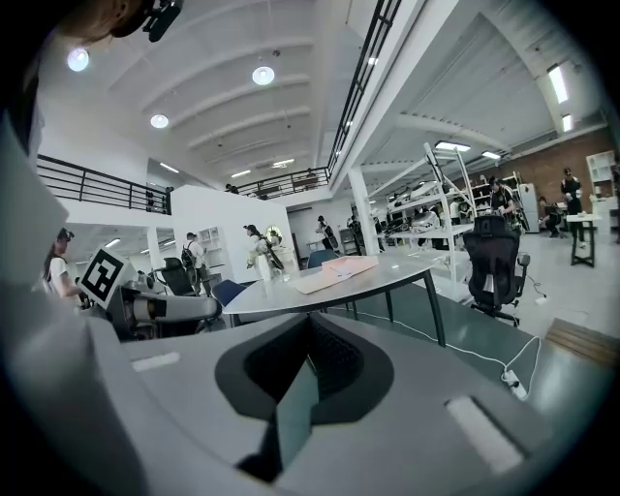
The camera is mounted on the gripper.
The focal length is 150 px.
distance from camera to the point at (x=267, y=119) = 191 in
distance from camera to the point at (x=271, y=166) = 315 in
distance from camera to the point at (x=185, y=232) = 156 in
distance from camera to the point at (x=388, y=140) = 98 in
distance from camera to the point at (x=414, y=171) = 63 in
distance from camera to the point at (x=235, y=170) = 306 in
